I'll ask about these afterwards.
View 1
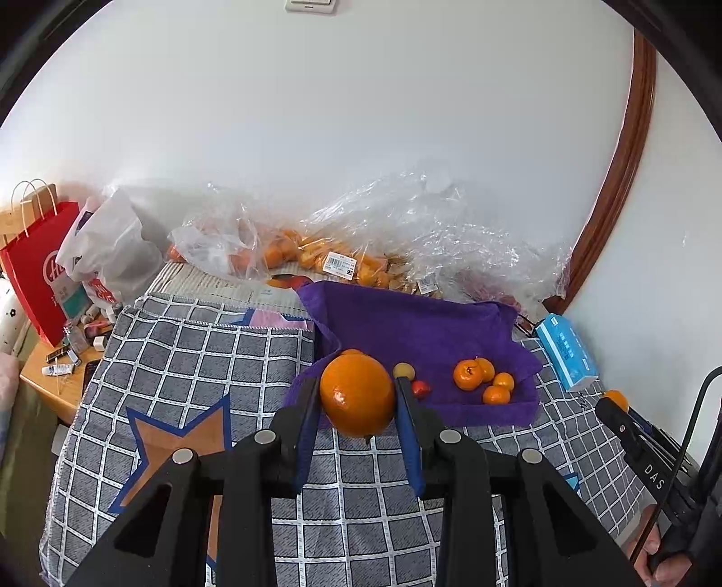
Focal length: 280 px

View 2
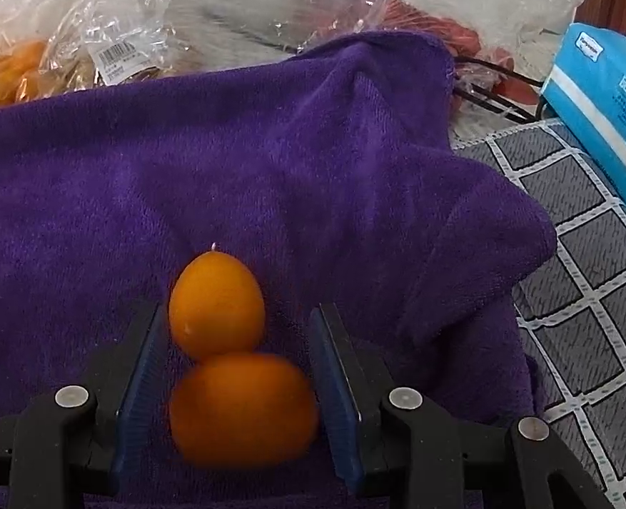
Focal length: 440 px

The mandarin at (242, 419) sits 11 cm from the camera.
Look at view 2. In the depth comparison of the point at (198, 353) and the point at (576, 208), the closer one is the point at (198, 353).
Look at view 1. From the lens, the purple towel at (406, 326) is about 43 cm away.
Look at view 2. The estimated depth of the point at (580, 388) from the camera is 14 cm.
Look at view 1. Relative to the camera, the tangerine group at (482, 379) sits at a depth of 36 cm.
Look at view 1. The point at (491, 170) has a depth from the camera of 46 cm.
